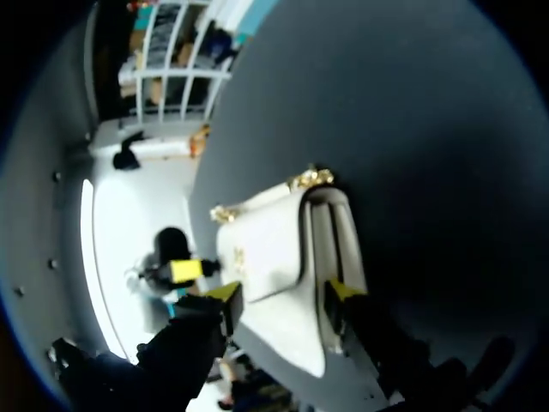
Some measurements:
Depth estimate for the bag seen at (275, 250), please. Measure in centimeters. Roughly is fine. I'd say 12 cm.
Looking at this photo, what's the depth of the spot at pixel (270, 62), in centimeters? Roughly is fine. 17 cm.
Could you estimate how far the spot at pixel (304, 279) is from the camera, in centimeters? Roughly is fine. Roughly 10 cm from the viewpoint.
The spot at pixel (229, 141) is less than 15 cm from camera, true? no
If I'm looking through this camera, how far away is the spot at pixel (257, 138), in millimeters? Estimated at 219 mm.
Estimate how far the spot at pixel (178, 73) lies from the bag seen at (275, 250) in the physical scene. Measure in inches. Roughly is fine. The distance is about 123 in.
